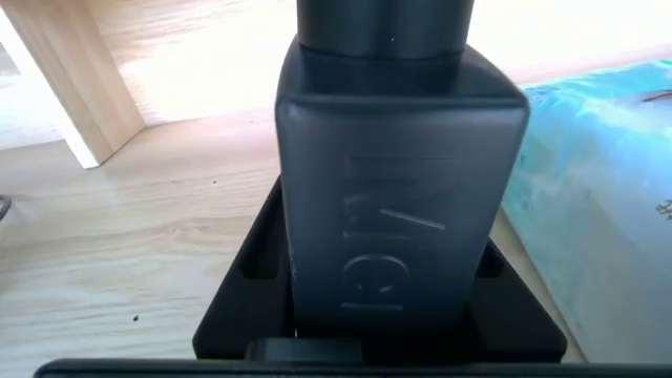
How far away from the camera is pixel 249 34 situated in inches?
14.73

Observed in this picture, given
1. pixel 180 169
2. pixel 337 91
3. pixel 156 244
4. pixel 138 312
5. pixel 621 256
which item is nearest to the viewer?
pixel 337 91

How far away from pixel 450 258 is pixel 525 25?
37.1 cm

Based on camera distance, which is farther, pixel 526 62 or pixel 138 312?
pixel 526 62

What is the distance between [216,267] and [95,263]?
0.10 meters

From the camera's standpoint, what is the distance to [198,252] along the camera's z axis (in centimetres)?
23.8

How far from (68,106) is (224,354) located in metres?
0.39

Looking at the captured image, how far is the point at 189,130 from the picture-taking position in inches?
15.77

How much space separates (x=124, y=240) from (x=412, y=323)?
259 millimetres

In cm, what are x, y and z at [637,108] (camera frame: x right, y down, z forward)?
(11.3, -3.0, 12.8)

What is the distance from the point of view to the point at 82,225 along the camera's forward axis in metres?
0.29

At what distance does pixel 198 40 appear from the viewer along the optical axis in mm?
382

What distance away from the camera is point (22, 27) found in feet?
1.00

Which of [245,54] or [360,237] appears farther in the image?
[245,54]

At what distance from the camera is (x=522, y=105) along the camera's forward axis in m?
0.05

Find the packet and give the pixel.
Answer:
[599,158]

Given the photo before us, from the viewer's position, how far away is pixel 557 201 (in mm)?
135

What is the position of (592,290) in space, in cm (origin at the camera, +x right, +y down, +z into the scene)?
(8.6, 3.4, 11.4)
